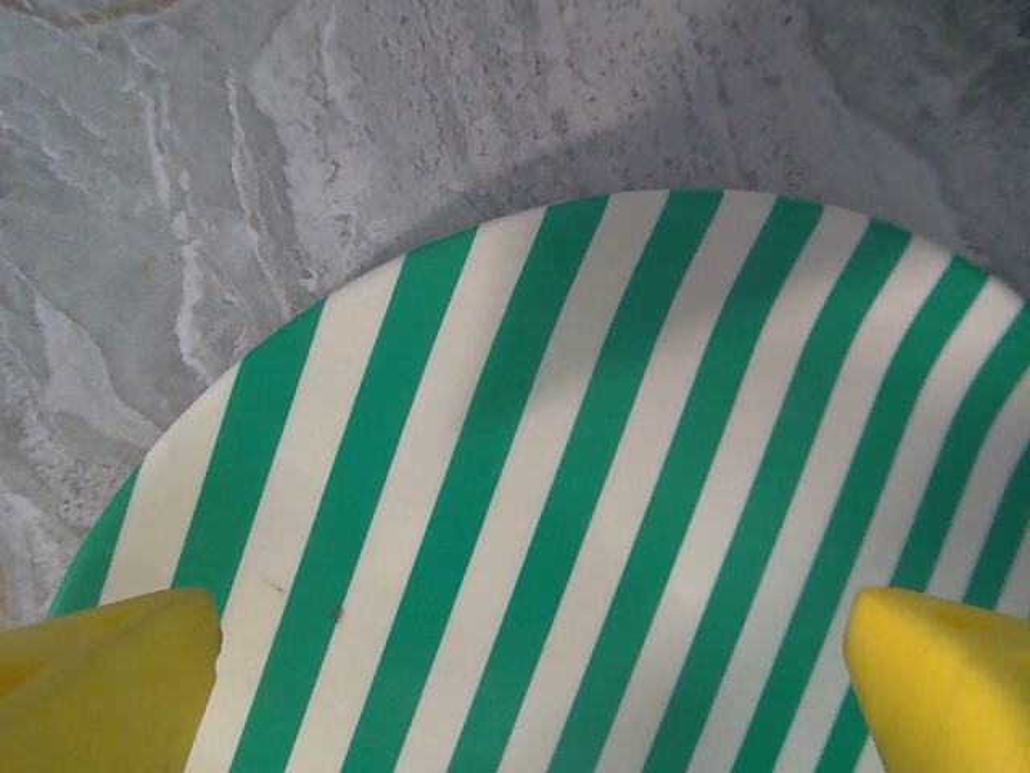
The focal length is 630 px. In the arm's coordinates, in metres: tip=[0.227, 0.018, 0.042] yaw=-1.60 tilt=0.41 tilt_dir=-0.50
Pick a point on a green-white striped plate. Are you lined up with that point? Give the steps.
Green-white striped plate: at (549, 503)
Spot straight below the gripper: (505, 564)
Error right in the picture: about 0.008 m
Error up in the picture: about 0.011 m
Picture right, in the arm's axes = (cos(yaw), sin(yaw)) = (cos(-1.60), sin(-1.60)) = (-0.029, -1.000)
Picture up, in the arm's axes = (-sin(yaw), cos(yaw)) = (1.000, -0.029)
Move = error right * picture right + error up * picture up = 0.008 * (-0.029, -1.000) + 0.011 * (1.000, -0.029) = (0.011, -0.008) m
Goal = tip + move = (0.227, 0.018) + (0.011, -0.008) = (0.238, 0.010) m
Length of the move = sqrt(0.011^2 + (-0.008)^2) = 0.014 m
Lined up (within 0.02 m)? 0.014 < 0.02, so yes
